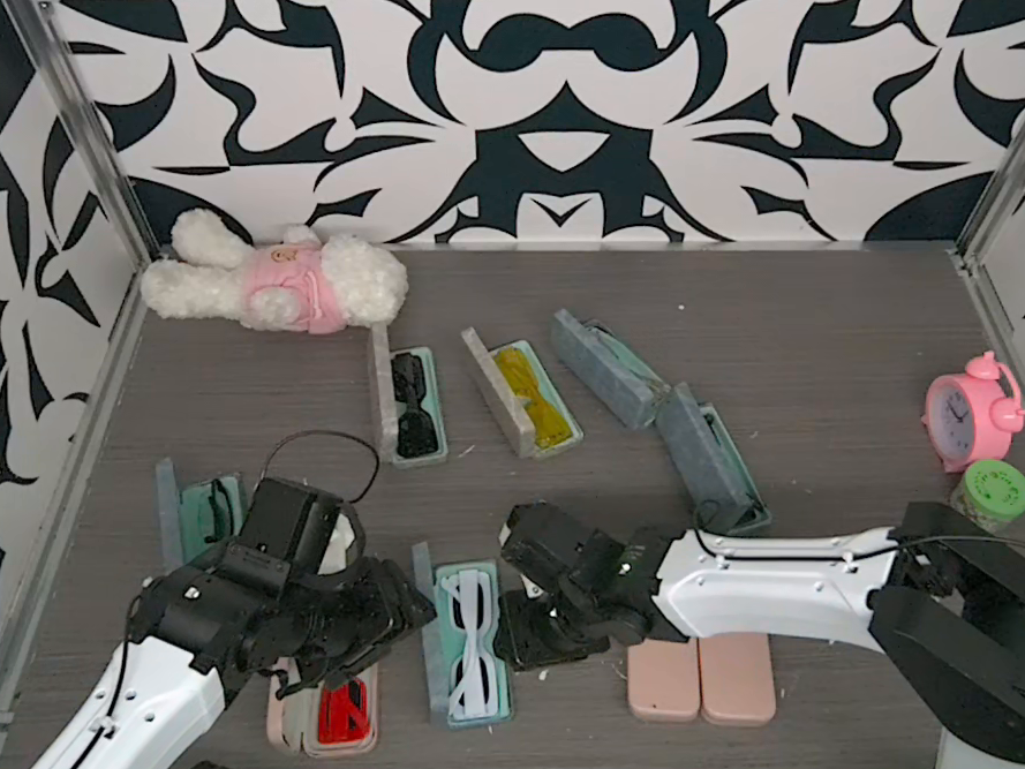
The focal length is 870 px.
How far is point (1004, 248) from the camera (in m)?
1.22
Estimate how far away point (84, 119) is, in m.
1.07
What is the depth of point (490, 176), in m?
1.18
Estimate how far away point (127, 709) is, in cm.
49.8
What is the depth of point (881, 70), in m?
1.06
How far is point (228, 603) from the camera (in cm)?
55.9
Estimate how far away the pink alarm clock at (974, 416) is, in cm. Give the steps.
Real span ≈ 12.4 cm
Endpoints: (927, 439), (1022, 392)
Apparent span = √((1022 − 927)² + (439 − 392)²) = 106 px
Depth = focal length × real span ÷ apparent span = 870 × 12.4 ÷ 106 = 101.8 cm
